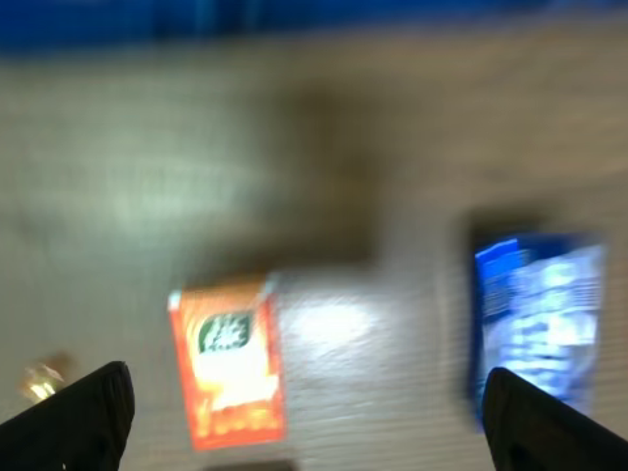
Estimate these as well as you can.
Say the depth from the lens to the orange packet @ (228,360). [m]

roughly 0.169 m

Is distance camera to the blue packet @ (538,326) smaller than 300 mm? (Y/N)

Y

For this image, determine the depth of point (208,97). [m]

roughly 0.155 m

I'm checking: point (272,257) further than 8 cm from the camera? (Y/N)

Y

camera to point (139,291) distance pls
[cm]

roughly 16.3 cm

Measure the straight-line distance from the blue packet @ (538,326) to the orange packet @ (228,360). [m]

roughly 0.119 m

